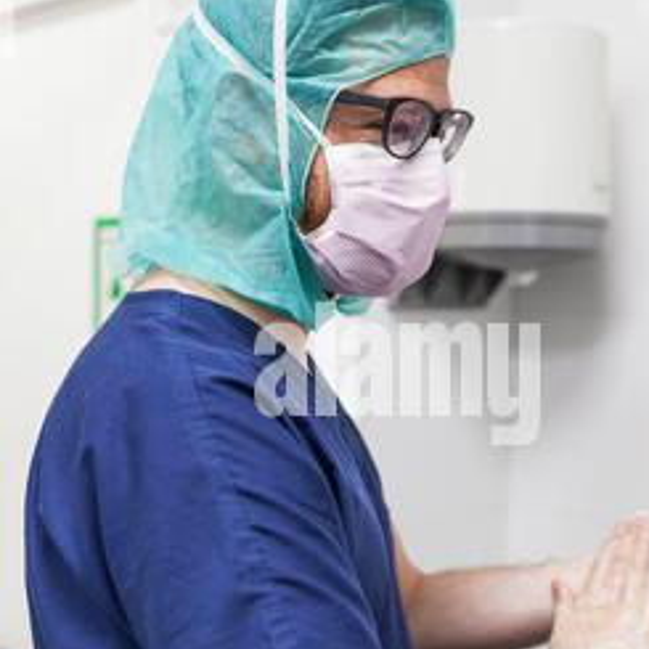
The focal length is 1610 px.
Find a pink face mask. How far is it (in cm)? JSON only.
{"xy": [380, 218], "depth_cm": 101.1}
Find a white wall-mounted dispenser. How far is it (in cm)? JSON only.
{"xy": [523, 157], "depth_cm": 147.5}
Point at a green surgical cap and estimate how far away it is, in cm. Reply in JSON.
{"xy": [234, 112], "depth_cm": 97.7}
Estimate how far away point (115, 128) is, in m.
1.540
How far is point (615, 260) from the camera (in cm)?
163.4
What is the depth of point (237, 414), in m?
0.886
